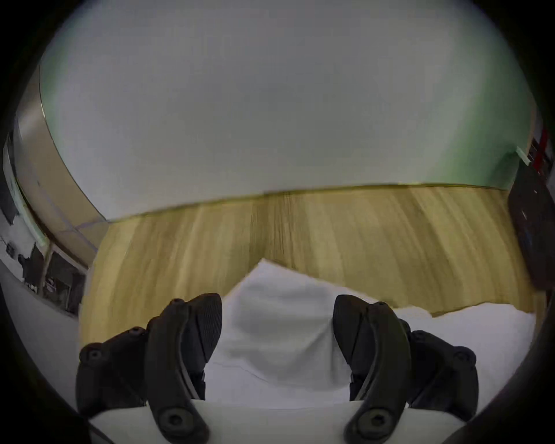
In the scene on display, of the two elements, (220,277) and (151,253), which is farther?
(151,253)

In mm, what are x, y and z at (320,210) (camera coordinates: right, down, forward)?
(51, -14, 193)

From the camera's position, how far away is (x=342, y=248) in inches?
6.30

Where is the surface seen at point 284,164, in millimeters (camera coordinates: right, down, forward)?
(8, -69, 188)

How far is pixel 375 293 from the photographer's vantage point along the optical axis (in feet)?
0.412

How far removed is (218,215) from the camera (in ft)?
0.694

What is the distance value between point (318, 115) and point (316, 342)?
20.9 centimetres

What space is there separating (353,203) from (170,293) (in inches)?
9.63

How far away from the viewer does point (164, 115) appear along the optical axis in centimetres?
12.6

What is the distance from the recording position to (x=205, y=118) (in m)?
0.139

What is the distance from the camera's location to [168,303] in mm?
143

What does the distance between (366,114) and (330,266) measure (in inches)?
6.47

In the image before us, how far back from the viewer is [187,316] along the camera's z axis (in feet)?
0.212

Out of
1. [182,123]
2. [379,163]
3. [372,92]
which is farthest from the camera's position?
[379,163]

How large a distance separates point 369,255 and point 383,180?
0.398 feet

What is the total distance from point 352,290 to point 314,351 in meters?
0.064

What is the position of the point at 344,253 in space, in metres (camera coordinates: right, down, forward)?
(0.068, 0.031, 0.156)

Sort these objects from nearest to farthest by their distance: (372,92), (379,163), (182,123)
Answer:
(372,92) < (182,123) < (379,163)

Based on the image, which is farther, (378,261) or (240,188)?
(240,188)

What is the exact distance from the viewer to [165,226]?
8.47 inches

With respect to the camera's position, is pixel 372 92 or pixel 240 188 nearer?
pixel 372 92

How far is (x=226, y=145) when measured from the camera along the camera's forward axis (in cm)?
16.6

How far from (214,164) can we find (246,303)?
0.526ft
